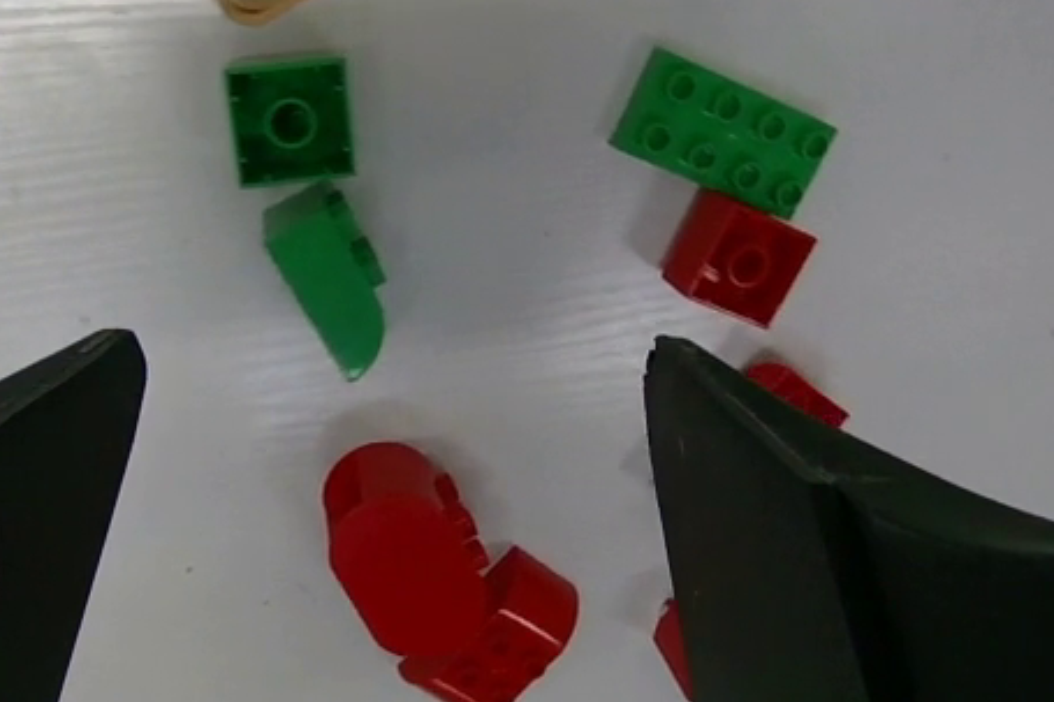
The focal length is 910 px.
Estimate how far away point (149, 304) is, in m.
0.267
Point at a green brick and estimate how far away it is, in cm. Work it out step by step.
Pixel: (700, 126)
Endpoints: (702, 184), (747, 85)
Apparent size = sqrt((747 - 702)^2 + (184 - 85)^2) = 109 px
Actual size ≈ 3.1 cm
Depth = focal length * actual size / apparent size = 910 * 3.1 / 109 = 25.9 cm
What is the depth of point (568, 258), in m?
0.284
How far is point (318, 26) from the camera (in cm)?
25.0
